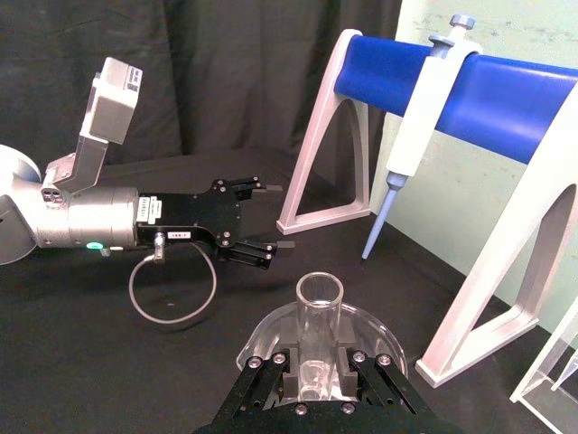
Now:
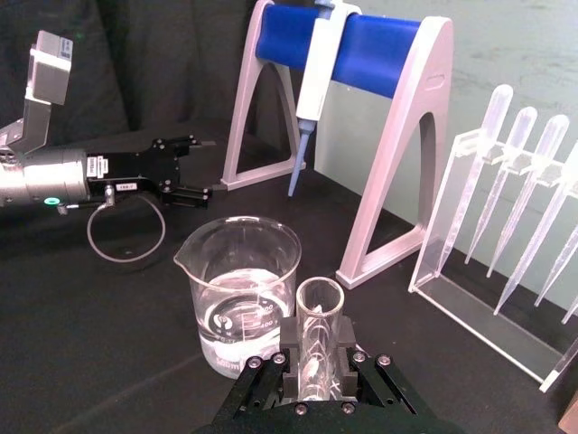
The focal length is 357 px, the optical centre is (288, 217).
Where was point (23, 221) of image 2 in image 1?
[63, 251]
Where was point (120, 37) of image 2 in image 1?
[185, 60]
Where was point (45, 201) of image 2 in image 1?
[87, 245]
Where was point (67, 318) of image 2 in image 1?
[94, 387]
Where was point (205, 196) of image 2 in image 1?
[268, 255]
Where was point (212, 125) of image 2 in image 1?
[267, 154]
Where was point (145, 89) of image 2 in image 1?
[203, 113]
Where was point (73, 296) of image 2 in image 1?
[105, 355]
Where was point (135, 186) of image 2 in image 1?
[188, 235]
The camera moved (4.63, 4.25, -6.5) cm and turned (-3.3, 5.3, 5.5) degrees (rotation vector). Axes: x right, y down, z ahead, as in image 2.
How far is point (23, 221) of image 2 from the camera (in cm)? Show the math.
Same point in image 1: (63, 251)
Lens distortion: small
Corrected for the turn = (63, 251) rotated by (3.3, -5.3, -5.5) degrees = (19, 256)
Parallax in y = 256 − 221 = 35 px
Pixels from centre = 256 − 217 = 39 px
Depth = (focal length × move down − pixels from centre × move ahead) ÷ parallax = (357 × 4.25 − 39 × (-6.5)) ÷ 35 = (1517.25 − (-253.5)) ÷ 35 = 1770.75 ÷ 35 = 50.6 cm
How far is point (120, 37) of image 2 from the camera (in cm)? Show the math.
Same point in image 1: (185, 60)
Lens distortion: small
Corrected for the turn = (185, 60) rotated by (3.3, -5.3, -5.5) degrees = (128, 42)
Parallax in x = 128 − 120 = 8 px, too small to triangulate
Depth ≈ 69.4 cm
